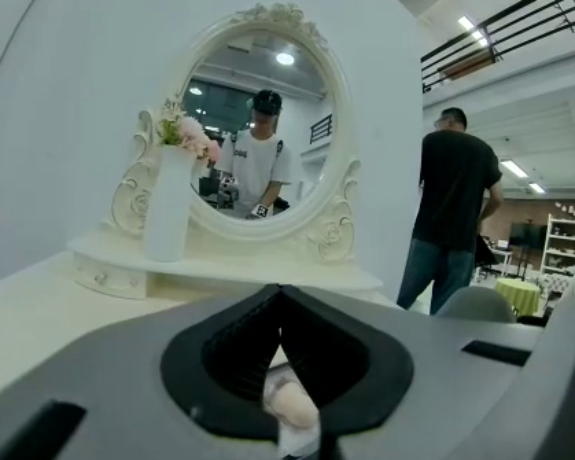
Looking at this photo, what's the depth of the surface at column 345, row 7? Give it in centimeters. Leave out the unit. 46.6
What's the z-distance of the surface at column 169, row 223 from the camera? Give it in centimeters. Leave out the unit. 39.3
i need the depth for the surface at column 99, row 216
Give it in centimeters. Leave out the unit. 40.5
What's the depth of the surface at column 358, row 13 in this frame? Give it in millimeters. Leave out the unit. 488
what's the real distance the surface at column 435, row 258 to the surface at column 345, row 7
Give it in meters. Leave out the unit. 1.267
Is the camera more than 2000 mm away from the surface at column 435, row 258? No.
